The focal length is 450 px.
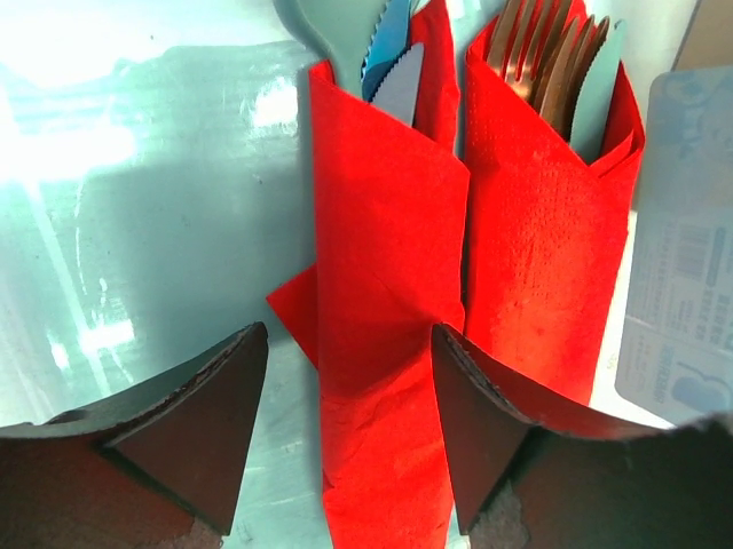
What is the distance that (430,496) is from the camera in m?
0.168

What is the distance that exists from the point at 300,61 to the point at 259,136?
2.5 centimetres

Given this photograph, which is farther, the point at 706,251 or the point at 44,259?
the point at 706,251

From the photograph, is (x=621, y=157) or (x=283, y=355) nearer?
(x=621, y=157)

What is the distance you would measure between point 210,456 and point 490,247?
4.00 inches

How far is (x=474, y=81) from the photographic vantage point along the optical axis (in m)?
0.136

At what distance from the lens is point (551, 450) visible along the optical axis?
0.056m

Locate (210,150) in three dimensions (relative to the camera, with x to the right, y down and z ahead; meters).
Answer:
(-0.044, -0.037, 0.129)

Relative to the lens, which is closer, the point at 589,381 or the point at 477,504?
the point at 477,504

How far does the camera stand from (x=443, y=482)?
169mm

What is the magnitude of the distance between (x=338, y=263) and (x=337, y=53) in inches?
2.26

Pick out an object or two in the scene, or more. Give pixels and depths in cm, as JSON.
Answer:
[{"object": "teal spoon", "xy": [332, 29], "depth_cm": 11.9}, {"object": "paper napkin", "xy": [385, 296], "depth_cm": 13.5}]

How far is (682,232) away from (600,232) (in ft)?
0.107

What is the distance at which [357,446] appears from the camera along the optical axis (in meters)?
0.153

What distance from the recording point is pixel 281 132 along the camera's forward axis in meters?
0.134

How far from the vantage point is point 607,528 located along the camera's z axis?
4.9 centimetres

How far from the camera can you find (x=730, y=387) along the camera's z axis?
14.8cm

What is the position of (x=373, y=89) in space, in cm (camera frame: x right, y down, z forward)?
(0.3, -5.2, 12.4)
